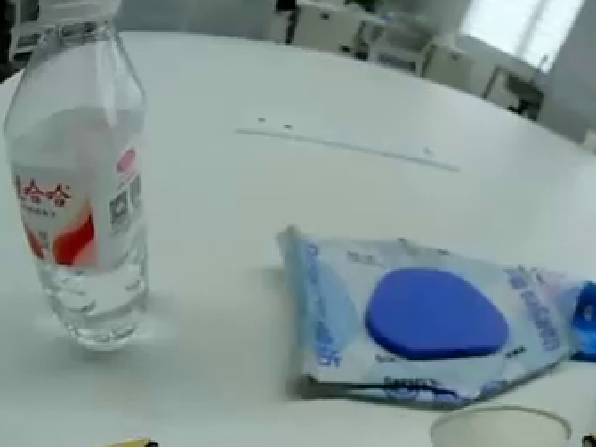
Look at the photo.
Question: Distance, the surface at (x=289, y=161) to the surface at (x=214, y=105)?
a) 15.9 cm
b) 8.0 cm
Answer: a

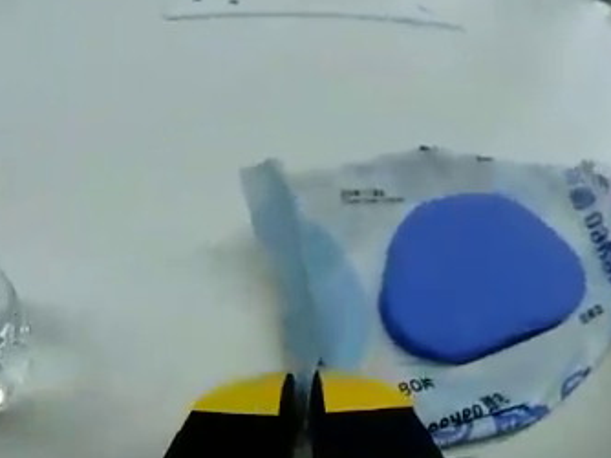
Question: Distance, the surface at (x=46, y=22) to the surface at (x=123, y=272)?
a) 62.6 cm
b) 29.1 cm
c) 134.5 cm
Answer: b

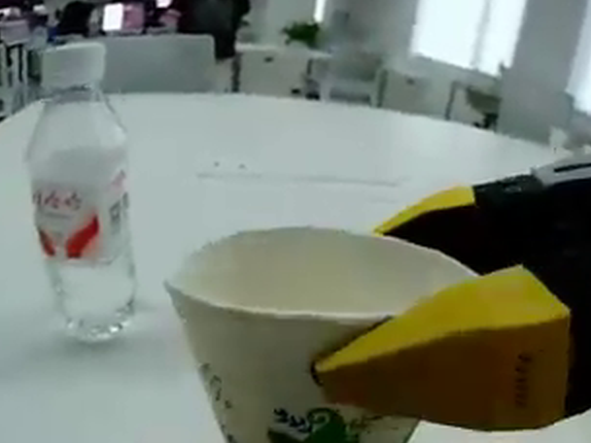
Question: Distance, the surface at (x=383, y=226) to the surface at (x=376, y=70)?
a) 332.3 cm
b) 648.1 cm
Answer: a

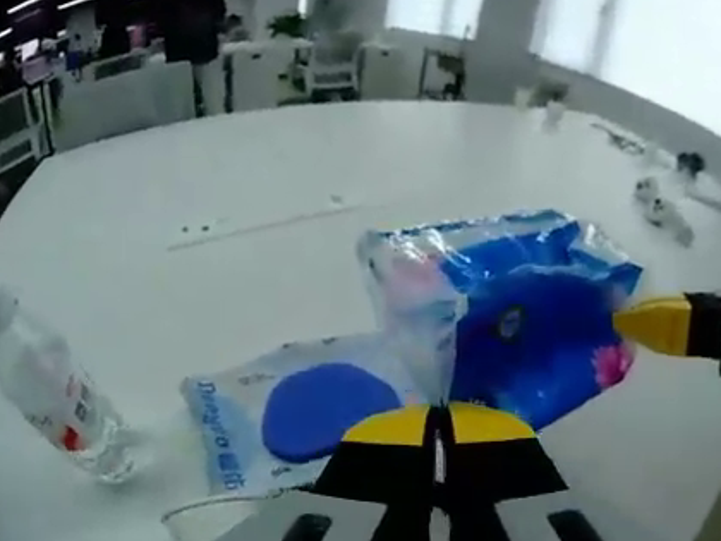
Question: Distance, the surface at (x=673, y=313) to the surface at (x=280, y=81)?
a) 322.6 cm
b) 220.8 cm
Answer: a

